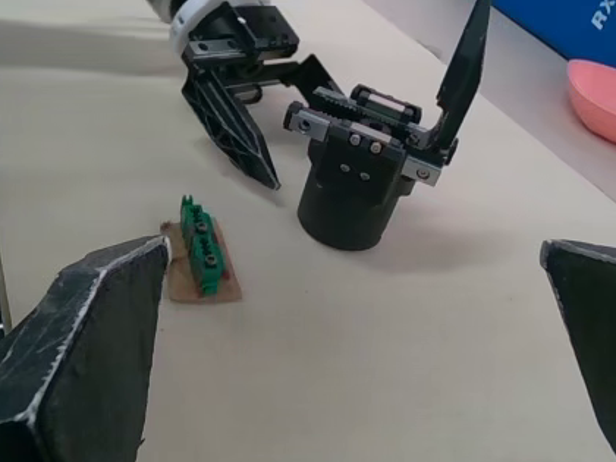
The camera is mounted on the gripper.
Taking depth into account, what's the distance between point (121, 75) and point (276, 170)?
5 in.
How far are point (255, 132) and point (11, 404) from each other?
10 in.
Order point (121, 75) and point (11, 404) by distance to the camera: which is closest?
Point (11, 404).
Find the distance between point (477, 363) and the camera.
10 in.
